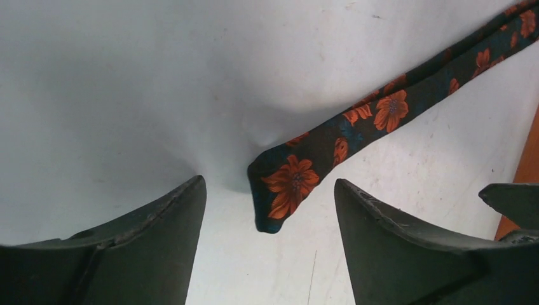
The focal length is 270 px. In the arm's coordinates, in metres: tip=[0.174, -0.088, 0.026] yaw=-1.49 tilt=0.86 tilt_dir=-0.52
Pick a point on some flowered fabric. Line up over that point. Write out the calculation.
Flowered fabric: pixel (290, 168)
Where the gripper would land: (266, 185)
Gap right in the image: about 0.015 m
Gap up in the image: about 0.008 m
Image right, in the arm's axes = (cos(yaw), sin(yaw)) = (cos(-1.49), sin(-1.49)) = (0.081, -0.997)
Image up, in the arm's axes = (-sin(yaw), cos(yaw)) = (0.997, 0.081)
Move = gap right * image right + gap up * image up = 0.015 * (0.081, -0.997) + 0.008 * (0.997, 0.081) = (0.009, -0.014) m
Goal = tip + move = (0.174, -0.088) + (0.009, -0.014) = (0.183, -0.102) m
Distance to move = sqrt(0.009^2 + (-0.014)^2) = 0.017 m
Already lined up (within 0.02 m)? 0.017 < 0.02, so yes
